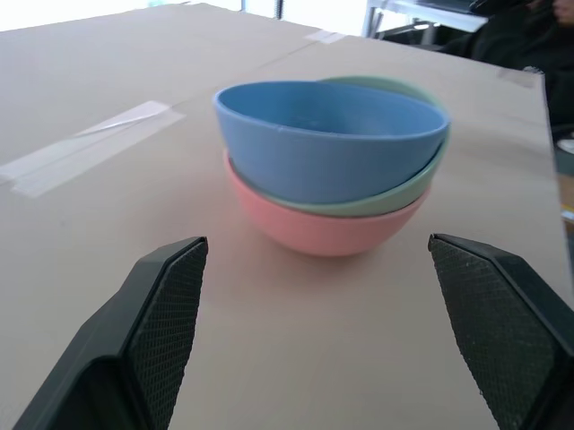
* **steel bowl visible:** false
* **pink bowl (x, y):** column 326, row 235
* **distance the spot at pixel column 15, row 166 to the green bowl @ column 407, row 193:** 31.1 cm
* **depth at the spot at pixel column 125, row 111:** 38.3 cm
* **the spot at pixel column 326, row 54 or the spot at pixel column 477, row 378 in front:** the spot at pixel column 477, row 378
